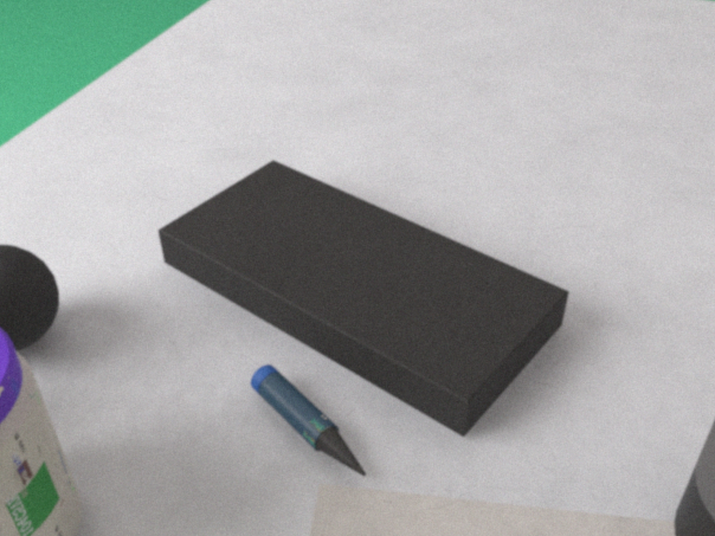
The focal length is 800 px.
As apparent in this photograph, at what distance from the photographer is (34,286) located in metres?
0.458

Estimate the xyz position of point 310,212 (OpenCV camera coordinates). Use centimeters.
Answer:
(-3.2, -3.8, 54.6)

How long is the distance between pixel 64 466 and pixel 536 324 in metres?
0.261

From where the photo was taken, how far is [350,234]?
0.526 m

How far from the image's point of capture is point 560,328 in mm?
499

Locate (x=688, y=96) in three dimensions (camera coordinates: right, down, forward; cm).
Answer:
(30.1, -15.6, 73.4)

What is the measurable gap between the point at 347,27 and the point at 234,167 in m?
0.291

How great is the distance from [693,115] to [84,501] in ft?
1.917

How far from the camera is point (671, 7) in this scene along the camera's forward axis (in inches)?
35.28

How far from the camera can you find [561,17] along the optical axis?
2.881 ft

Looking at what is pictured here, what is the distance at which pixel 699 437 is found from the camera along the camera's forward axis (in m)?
0.433

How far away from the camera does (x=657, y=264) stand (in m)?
0.547

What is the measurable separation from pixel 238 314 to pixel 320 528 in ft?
0.543

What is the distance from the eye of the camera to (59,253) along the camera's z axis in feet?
1.839
